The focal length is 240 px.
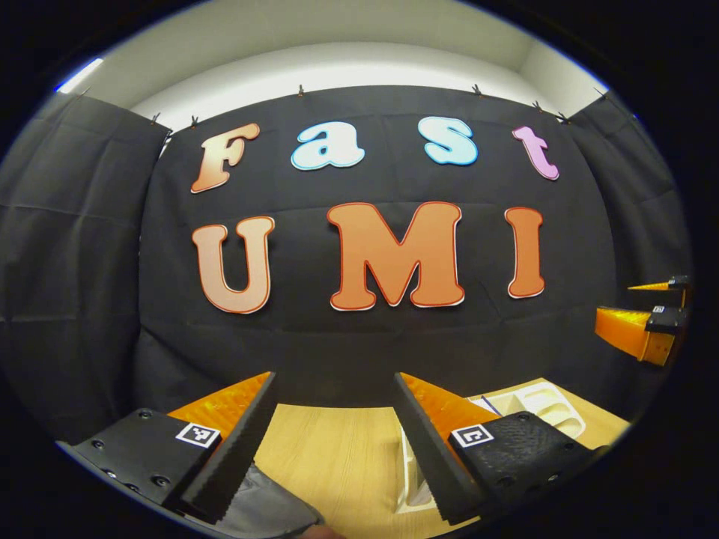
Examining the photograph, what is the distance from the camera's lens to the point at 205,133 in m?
0.812

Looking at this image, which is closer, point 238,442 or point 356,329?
point 238,442

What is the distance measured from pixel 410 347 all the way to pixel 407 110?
3.142ft

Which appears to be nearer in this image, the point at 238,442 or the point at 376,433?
the point at 238,442

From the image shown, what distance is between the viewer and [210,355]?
27.99 inches

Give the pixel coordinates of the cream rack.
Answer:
(540, 404)

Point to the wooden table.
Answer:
(333,457)

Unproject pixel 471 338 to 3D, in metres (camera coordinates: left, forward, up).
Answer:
(-0.344, 0.642, -0.232)

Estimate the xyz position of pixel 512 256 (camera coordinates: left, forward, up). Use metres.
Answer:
(-0.487, 0.646, 0.049)

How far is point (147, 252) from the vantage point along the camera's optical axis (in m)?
0.772

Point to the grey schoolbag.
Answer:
(269, 509)

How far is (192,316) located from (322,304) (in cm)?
52.9

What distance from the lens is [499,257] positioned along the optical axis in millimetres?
650

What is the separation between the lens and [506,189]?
0.661 m

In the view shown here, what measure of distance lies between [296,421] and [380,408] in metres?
0.277

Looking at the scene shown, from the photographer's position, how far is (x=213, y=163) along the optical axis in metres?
0.777

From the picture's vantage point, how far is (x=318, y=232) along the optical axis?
2.297ft

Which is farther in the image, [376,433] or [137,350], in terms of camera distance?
[137,350]

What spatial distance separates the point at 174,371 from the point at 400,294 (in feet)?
3.225

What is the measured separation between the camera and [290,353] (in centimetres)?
69.1
